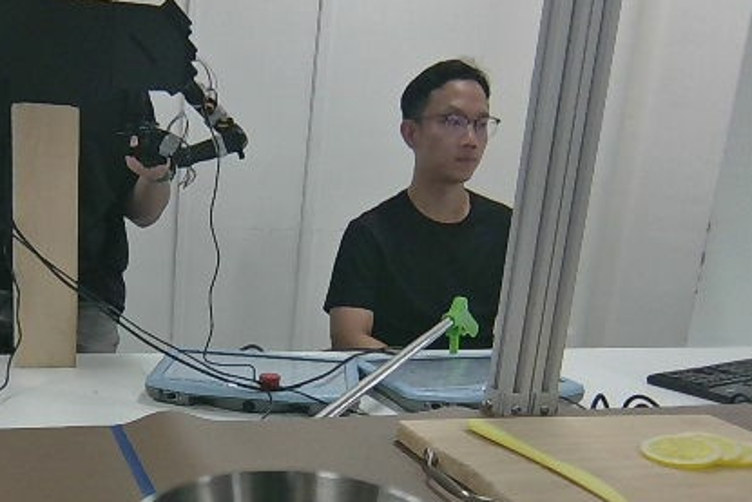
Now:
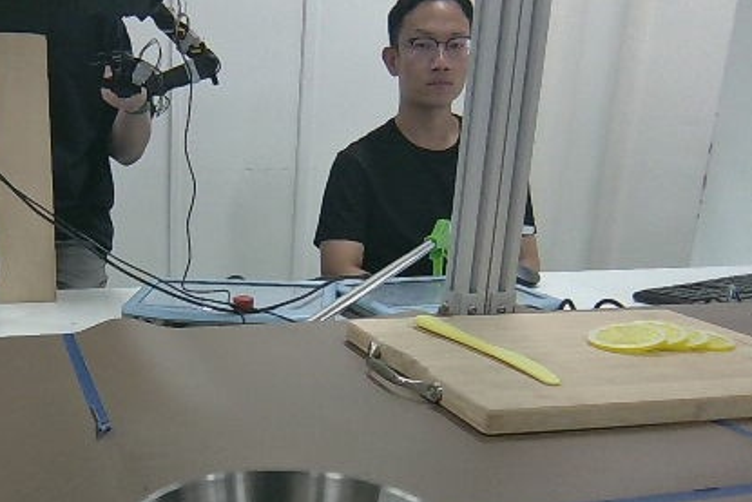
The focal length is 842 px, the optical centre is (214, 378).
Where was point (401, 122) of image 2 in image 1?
[414, 194]
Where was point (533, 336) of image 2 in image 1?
[585, 444]
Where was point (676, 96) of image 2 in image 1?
[676, 176]
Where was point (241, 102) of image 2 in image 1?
[250, 164]
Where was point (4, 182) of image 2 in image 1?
[30, 249]
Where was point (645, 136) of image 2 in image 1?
[645, 213]
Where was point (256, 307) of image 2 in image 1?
[282, 385]
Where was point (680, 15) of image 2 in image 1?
[680, 98]
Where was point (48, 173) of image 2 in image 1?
[74, 241]
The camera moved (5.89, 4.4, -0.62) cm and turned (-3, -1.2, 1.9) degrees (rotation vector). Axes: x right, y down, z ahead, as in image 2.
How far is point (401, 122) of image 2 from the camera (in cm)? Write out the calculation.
In image 1: (414, 194)
Lens distortion: small
With the camera's turn undone = (414, 194) rotated by (3, 1.2, -1.9) degrees = (428, 139)
Shift in x = 428 − 401 = 27 px
Pixels from centre = 428 − 214 = 214 px
Depth = (focal length × move right − pixels from centre × move ahead) / shift = (842 × 5.89 − 214 × (-0.62)) / 27 = (4959.38 − (-132.68)) / 27 = 5092.06 / 27 = 188.6 cm
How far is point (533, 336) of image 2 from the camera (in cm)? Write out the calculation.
In image 1: (585, 444)
Lens distortion: small
With the camera's turn undone = (585, 444) rotated by (3, 1.2, -1.9) degrees = (607, 388)
Shift in x = 607 − 533 = 74 px
Pixels from centre = 607 − 214 = 393 px
Depth = (focal length × move right − pixels from centre × move ahead) / shift = (842 × 5.89 − 393 × (-0.62)) / 74 = (4959.38 − (-243.66)) / 74 = 5203.04 / 74 = 70.3 cm
